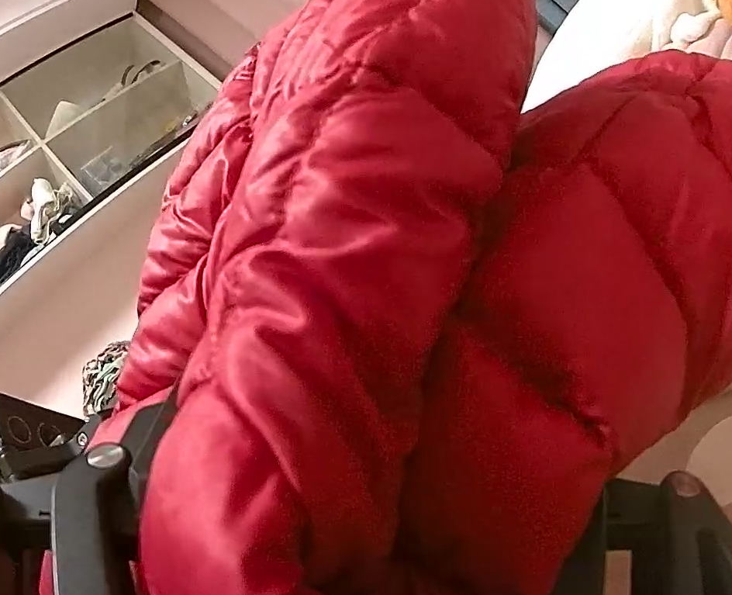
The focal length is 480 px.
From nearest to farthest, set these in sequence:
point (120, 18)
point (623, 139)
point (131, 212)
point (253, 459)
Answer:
point (253, 459), point (623, 139), point (131, 212), point (120, 18)

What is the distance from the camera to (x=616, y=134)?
0.259 feet

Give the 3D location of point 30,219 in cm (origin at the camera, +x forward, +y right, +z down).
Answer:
(146.3, -126.0, -26.3)

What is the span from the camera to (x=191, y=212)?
12.3 cm

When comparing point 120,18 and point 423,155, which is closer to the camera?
point 423,155

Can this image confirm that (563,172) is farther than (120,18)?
No

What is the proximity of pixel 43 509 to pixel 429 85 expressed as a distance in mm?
97

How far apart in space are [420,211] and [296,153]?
0.021m

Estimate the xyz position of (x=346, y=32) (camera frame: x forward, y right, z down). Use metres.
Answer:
(0.070, -0.003, -0.043)

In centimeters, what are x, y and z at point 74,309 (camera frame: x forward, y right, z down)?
(151.0, -105.2, 6.9)

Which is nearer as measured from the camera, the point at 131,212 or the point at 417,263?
the point at 417,263

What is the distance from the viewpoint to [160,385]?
118mm

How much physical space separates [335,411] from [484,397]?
23mm

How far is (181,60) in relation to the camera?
191.5 centimetres

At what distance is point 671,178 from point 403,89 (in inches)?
2.16

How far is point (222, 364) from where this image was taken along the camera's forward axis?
64 millimetres

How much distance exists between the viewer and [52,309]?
1.467 m

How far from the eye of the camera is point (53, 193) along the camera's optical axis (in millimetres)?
1475

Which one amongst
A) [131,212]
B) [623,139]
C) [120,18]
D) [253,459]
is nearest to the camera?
[253,459]

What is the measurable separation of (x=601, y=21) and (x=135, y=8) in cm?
225.9

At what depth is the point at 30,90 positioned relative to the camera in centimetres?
156.7

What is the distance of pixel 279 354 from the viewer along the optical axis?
62 mm

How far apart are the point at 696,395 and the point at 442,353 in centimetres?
6.2
